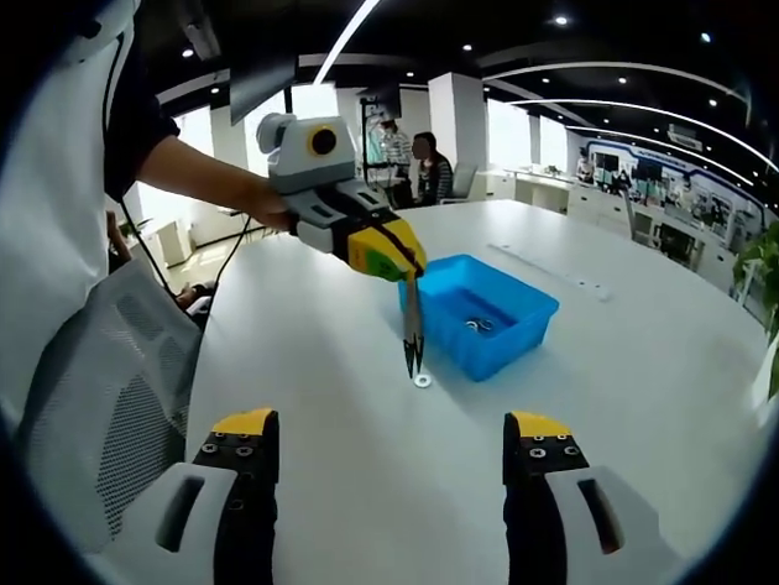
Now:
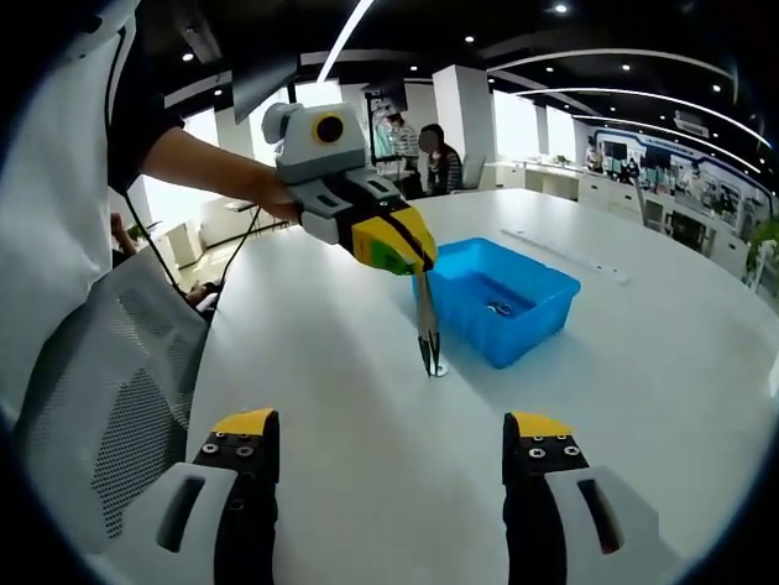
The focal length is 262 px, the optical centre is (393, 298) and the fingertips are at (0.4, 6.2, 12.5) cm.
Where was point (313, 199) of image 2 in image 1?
[307, 209]
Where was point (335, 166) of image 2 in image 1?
[327, 177]
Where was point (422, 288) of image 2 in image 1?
[411, 297]
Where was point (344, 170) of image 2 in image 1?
[335, 181]
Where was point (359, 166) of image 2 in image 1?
[349, 177]
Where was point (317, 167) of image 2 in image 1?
[310, 178]
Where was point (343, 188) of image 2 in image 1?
[335, 199]
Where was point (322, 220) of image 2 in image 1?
[317, 230]
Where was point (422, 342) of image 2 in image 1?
[408, 347]
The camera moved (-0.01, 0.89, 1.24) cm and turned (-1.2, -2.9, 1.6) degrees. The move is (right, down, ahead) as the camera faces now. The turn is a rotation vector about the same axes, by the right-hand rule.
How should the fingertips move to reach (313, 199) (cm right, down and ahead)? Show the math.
Same point in image 1: (307, 209)
Lens distortion: too large to triangulate
Estimated depth ≈ 17.8 cm
Right of the camera ≈ -5.9 cm
Down from the camera ≈ -7.3 cm
From the fingertips = (right, down, depth) - fingertips = (-5.9, -7.3, 17.8) - (0.4, 6.2, 12.5) = (-6.3, -13.5, 5.3) cm
Between the fingers? no
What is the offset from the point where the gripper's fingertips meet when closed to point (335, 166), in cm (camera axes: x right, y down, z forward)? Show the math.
Same point in image 1: (327, 177)
Lens distortion: too large to triangulate
Estimated depth ≈ 19.8 cm
Right of the camera ≈ -4.9 cm
Down from the camera ≈ -11.1 cm
From the fingertips = (right, down, depth) - fingertips = (-4.9, -11.1, 19.8) - (0.4, 6.2, 12.5) = (-5.3, -17.3, 7.3) cm
Between the fingers? no
